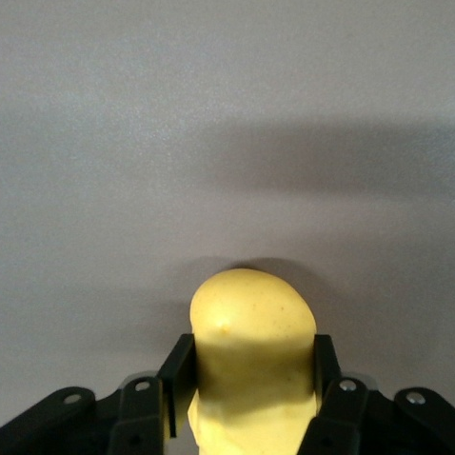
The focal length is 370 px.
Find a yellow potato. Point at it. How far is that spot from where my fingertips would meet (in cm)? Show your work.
Where the fingertips would meet: pixel (255, 370), depth ≈ 16.4 cm
Yellow potato: pixel (253, 326), depth ≈ 13.5 cm
Ahead = object depth - fingertip depth = 13.5 - 16.4 = -2.9 cm
Right of the fingertips ≈ 0.1 cm
Down from the fingertips ≈ -2.7 cm
Distance = √(ahead² + right² + down²) = √((-2.9)² + 0.1² + (-2.7)²) = 4.0 cm
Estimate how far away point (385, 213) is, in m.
0.16
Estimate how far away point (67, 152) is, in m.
0.15
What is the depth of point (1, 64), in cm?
15.0
